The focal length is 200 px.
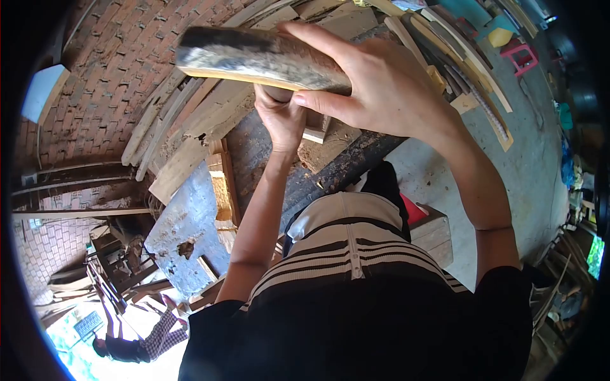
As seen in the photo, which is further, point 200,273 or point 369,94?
point 200,273

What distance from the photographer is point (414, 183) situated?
1226 mm

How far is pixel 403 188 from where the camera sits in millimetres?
1255

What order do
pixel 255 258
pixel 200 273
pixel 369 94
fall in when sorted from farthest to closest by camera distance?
1. pixel 200 273
2. pixel 255 258
3. pixel 369 94

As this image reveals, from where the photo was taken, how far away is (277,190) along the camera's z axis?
29.7 centimetres

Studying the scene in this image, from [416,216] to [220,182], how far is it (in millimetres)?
864

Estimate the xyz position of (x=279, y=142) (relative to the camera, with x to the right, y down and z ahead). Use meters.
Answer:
(-0.045, -0.071, 0.271)

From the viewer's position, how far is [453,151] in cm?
13.5

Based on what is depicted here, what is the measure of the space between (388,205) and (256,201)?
0.279 meters

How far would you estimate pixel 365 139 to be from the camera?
1.892ft

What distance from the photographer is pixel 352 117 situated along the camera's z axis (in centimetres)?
14.4

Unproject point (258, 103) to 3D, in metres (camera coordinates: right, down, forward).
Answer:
(-0.067, -0.113, 0.225)

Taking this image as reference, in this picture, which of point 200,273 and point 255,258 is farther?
point 200,273

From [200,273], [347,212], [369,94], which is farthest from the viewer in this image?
[200,273]

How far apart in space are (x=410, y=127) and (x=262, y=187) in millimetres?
226

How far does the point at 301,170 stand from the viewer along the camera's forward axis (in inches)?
24.33

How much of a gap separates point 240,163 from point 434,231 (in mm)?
837

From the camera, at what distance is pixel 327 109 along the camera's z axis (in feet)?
0.493

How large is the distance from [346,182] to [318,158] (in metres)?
0.188

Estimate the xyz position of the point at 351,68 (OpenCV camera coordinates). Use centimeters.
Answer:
(3.0, -9.3, 12.3)

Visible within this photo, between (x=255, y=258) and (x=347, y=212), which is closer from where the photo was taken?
(x=255, y=258)

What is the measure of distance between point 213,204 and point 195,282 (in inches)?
17.36

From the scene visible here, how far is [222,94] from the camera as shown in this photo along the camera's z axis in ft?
2.638
